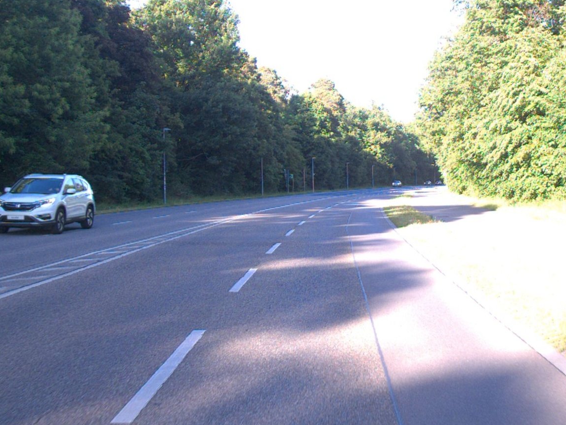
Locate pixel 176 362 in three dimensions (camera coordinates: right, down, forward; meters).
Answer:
(-0.90, 1.21, 6.90)

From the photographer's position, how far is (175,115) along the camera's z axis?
2914 inches

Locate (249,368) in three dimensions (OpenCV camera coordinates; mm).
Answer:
(-269, 1225, 6678)

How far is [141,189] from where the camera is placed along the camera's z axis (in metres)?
55.6

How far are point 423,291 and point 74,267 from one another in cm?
648

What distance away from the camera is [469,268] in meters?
14.0

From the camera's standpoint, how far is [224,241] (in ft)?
66.3

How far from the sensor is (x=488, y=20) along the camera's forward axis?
47.4 meters

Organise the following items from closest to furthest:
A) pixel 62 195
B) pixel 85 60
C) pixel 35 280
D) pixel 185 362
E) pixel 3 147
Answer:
1. pixel 185 362
2. pixel 35 280
3. pixel 62 195
4. pixel 3 147
5. pixel 85 60

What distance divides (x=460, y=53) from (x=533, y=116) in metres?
9.34

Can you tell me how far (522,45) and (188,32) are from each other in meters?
36.9

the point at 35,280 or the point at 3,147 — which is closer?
the point at 35,280

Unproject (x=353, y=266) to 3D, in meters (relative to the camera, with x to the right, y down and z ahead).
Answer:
(1.26, 0.92, 14.33)

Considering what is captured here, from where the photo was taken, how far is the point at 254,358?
7001 millimetres

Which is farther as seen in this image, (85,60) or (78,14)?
(85,60)

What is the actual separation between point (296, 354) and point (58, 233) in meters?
17.8

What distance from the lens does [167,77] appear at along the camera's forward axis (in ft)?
237

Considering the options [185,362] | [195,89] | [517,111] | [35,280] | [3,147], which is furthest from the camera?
[195,89]

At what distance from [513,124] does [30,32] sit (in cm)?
2418

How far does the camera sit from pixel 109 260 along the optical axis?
1554 cm

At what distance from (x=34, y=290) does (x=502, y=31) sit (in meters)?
42.4

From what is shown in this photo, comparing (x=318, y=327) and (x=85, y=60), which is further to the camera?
(x=85, y=60)

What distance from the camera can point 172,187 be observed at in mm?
68416
